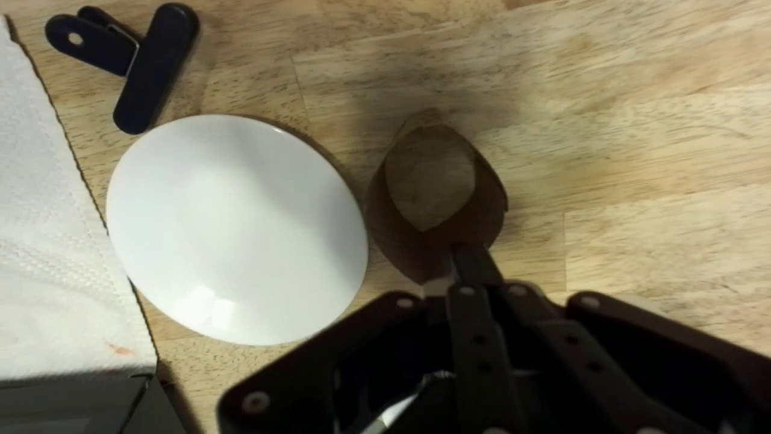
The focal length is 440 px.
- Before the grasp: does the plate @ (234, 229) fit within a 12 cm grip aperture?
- no
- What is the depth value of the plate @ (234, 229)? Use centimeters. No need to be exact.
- roughly 30 cm
